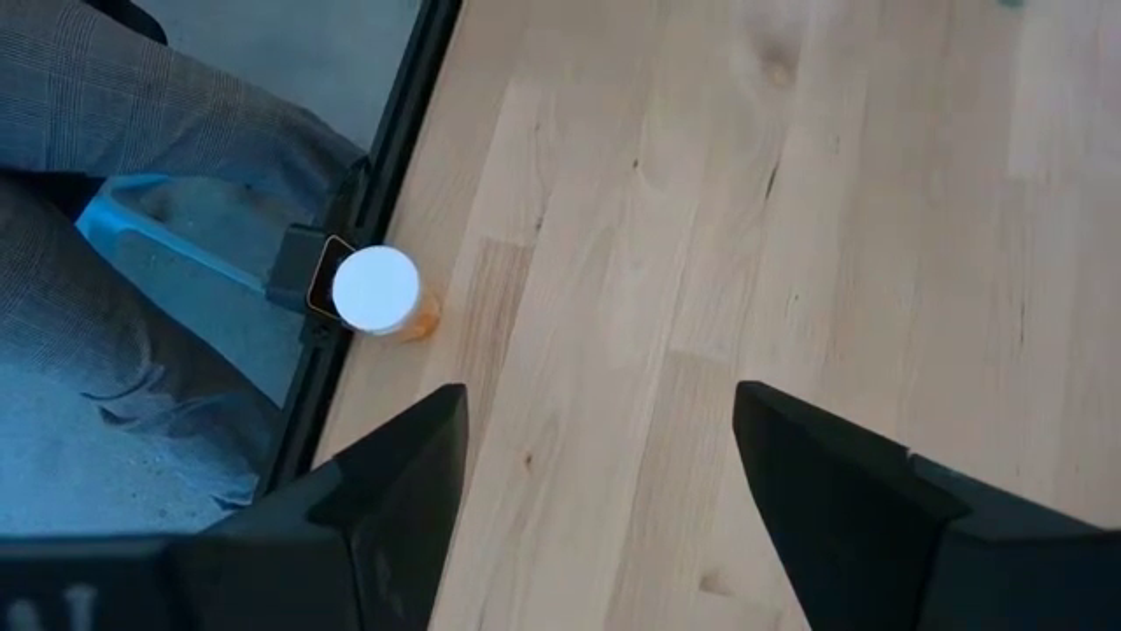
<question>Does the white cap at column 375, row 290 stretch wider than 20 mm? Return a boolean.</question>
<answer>true</answer>
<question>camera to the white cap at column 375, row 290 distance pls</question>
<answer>The depth is 29.4 cm.</answer>
